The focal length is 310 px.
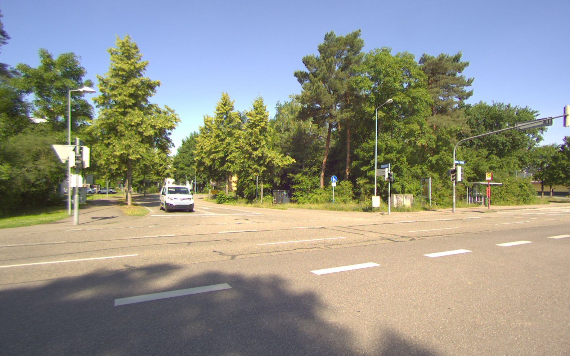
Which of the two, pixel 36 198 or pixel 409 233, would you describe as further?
pixel 36 198

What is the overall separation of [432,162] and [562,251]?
29.2 metres

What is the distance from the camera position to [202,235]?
9.41 m

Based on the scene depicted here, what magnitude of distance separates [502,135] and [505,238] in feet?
151

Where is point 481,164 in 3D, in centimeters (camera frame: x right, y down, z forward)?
(2409, -158, 3726)

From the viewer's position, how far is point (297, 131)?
3697cm

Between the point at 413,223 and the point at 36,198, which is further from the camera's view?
the point at 36,198

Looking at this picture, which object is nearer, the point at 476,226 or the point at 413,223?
the point at 476,226

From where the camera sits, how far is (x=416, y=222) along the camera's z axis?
1323 centimetres

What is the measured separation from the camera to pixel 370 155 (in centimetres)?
2979

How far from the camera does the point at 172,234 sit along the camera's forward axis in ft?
31.6

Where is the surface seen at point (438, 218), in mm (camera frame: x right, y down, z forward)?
(7745, 1981, 15256)

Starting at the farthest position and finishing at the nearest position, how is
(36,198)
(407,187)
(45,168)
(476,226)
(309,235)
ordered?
1. (407,187)
2. (36,198)
3. (45,168)
4. (476,226)
5. (309,235)

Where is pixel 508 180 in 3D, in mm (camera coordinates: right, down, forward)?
(26584, 241, 36051)

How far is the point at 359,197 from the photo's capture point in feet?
94.8

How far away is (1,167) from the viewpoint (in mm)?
15583

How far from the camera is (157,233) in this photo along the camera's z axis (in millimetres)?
9981

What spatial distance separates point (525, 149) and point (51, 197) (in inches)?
2423

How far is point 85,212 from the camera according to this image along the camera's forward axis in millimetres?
18877

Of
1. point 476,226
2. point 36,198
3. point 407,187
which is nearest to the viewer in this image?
point 476,226

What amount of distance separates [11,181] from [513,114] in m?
54.2

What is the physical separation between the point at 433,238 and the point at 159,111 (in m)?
24.4

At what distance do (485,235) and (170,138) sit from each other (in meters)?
23.7
